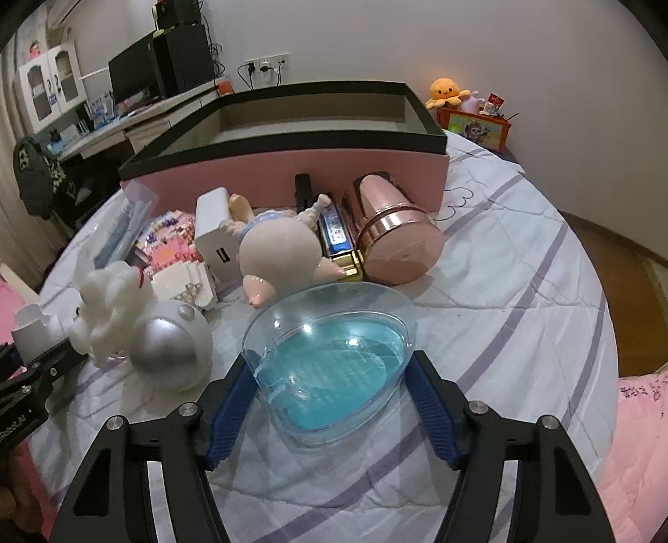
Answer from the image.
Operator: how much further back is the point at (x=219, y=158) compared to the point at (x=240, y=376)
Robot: The point at (x=219, y=158) sits 82 millimeters further back.
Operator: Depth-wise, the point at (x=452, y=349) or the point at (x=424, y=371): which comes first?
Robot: The point at (x=424, y=371), it seems.
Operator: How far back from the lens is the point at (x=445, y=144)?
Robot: Estimated at 152 millimeters.
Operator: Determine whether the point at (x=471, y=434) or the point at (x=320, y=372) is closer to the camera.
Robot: The point at (x=471, y=434) is nearer the lens.
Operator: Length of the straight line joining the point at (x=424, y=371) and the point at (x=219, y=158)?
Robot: Best guess: 186 millimeters.
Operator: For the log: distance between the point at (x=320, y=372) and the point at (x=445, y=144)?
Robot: My estimate is 153 millimeters.
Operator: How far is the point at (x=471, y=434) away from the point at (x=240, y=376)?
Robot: Straight line: 82 millimeters.
